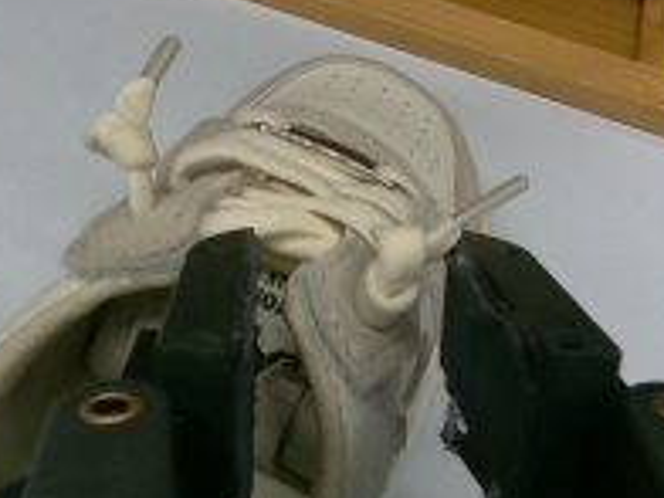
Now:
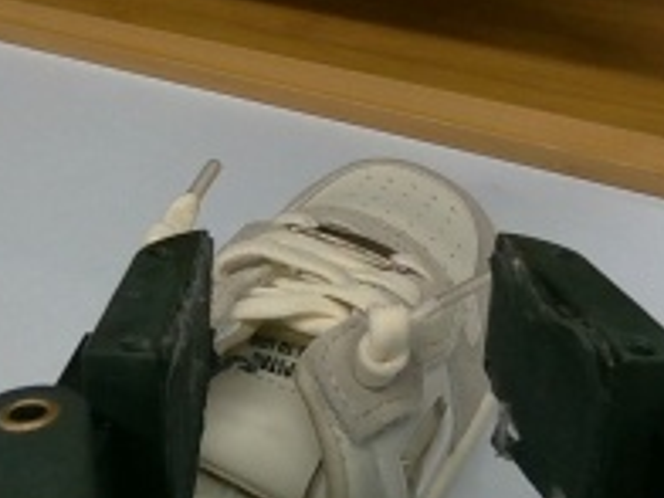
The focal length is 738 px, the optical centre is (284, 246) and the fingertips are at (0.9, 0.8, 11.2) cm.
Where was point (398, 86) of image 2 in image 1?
out of view
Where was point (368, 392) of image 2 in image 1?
[372, 332]
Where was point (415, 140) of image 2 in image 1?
[370, 41]
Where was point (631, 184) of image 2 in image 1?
[594, 107]
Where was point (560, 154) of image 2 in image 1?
[524, 68]
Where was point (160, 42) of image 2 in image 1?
out of view
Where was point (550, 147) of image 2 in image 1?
[514, 59]
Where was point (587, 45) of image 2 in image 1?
out of view
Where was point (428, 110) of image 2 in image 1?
[387, 8]
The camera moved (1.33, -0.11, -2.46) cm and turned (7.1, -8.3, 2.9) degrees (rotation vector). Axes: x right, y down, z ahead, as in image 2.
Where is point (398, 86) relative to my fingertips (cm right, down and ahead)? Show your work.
In image 1: out of view, so can't triangulate
Depth by eye ≈ 27.3 cm
Right of the camera = (x - centre x) * depth / focal length = (398 - 284) * 27.3 / 738 = 4.2 cm
Down from the camera = (y - centre y) * depth / focal length = (86 - 246) * 27.3 / 738 = -5.9 cm
Offset = (right, down, depth) - fingertips = (4.2, -5.9, 27.3) - (0.9, 0.8, 11.2) = (3.3, -6.7, 16.1) cm
If I closed now, would that point be between the fingertips? no
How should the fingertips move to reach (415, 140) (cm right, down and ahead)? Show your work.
In image 1: (370, 41)
Lens distortion: small
With the camera's turn undone = (370, 41) rotated by (-7.1, 8.3, -2.9) degrees = (469, 126)
Parallax in x = 469 - 415 = 54 px
Pixels from centre = 469 - 284 = 185 px
Depth = (focal length * move right - pixels from centre * move ahead) / parallax = (738 * 1.33 - 185 * (-2.46)) / 54 = (981.54 - (-455.1)) / 54 = 1436.64 / 54 = 26.6 cm
Right of the camera = (x - centre x) * depth / focal length = (415 - 284) * 26.6 / 738 = 4.7 cm
Down from the camera = (y - centre y) * depth / focal length = (140 - 246) * 26.6 / 738 = -3.8 cm
Offset = (right, down, depth) - fingertips = (4.7, -3.8, 26.6) - (0.9, 0.8, 11.2) = (3.8, -4.6, 15.4) cm
If I closed now, would that point be between the fingertips? no
